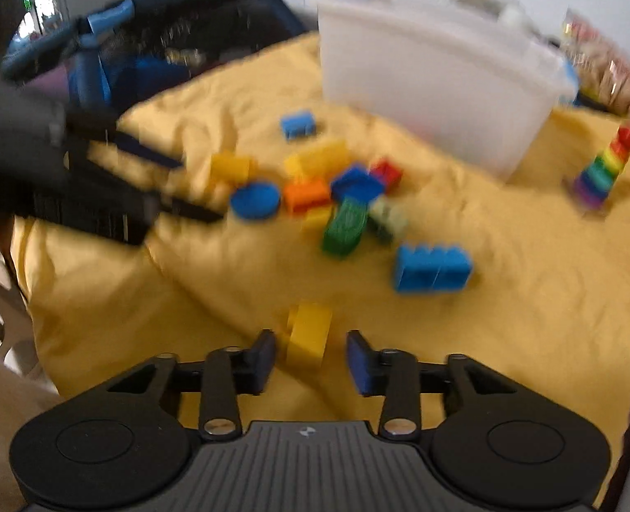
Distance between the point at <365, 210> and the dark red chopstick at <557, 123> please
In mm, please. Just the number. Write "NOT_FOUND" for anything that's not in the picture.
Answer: NOT_FOUND
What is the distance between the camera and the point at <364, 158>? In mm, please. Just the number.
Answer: 250
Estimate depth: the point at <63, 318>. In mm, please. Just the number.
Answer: 155
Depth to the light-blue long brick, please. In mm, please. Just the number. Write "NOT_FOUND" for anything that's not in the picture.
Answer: 173
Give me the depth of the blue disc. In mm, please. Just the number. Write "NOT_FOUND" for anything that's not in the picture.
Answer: 209
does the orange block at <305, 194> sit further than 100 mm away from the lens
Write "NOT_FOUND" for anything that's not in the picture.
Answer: Yes
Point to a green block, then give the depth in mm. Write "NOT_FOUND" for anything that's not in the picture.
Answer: <345, 225>, 189 mm
